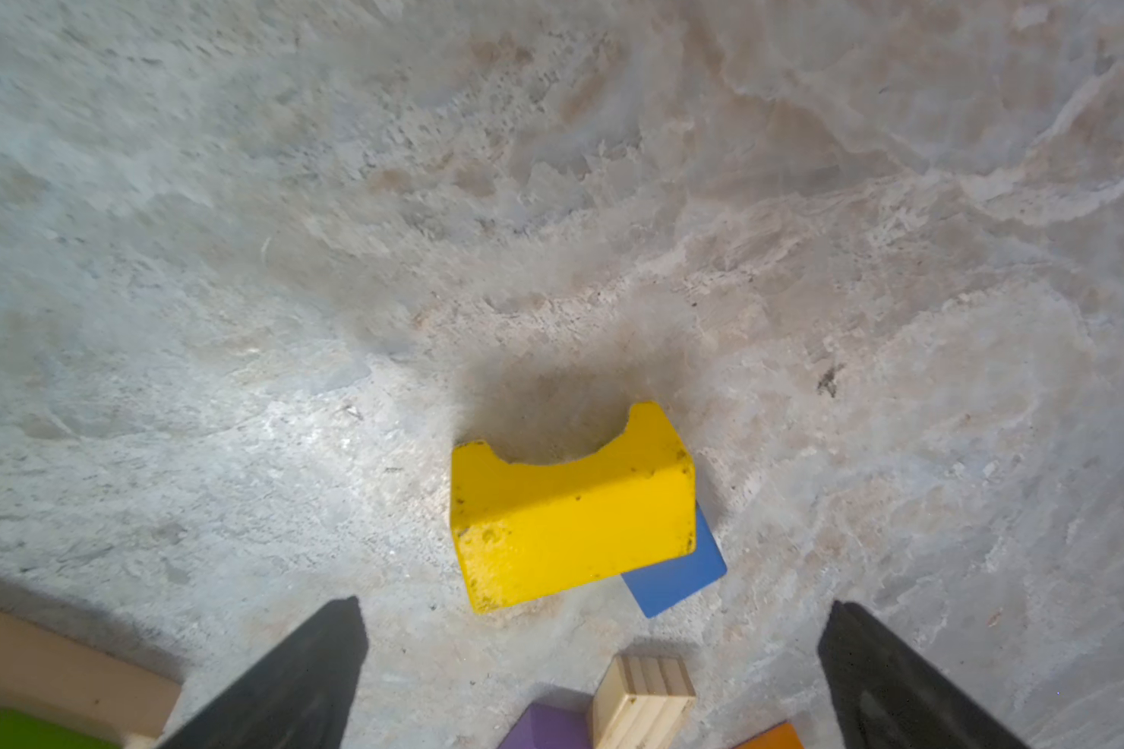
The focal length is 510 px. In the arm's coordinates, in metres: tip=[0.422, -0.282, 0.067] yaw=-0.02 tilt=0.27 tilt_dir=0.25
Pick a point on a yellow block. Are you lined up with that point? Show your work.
Yellow block: pixel (569, 526)
Going straight down, the gripper lands at: (558, 518)
Offset right in the picture: about 0.002 m
Offset up in the picture: about -0.002 m
Picture right, in the arm's axes = (cos(yaw), sin(yaw)) = (cos(-0.02), sin(-0.02)) = (1.000, -0.020)
Picture up, in the arm's axes = (-sin(yaw), cos(yaw)) = (0.020, 1.000)
Move = offset right * picture right + offset up * picture up = 0.002 * (1.000, -0.020) + (-0.002) * (0.020, 1.000) = (0.002, -0.002) m
New position = tip + move = (0.422, -0.282) + (0.002, -0.002) = (0.424, -0.284) m
Distance to move = sqrt(0.002^2 + (-0.002)^2) = 0.003 m
Lined up (within 0.02 m)? 0.003 < 0.02, so yes
